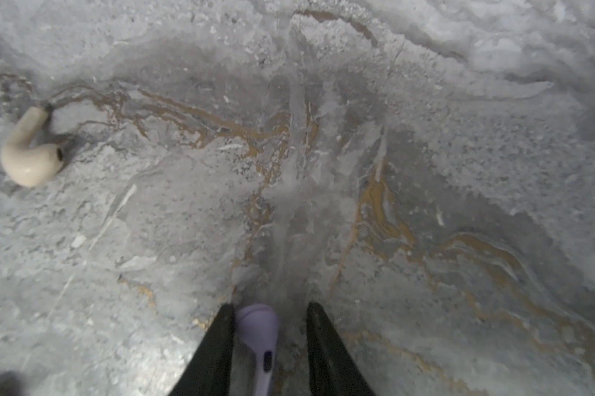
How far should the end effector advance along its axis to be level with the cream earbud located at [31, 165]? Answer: 2.2 cm.
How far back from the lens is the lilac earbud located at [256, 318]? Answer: I'd say 9.5 cm.
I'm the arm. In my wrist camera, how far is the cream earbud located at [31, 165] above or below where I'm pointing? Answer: Should be 5.1 cm up.
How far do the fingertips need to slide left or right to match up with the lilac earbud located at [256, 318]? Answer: About 0.7 cm left, I think.
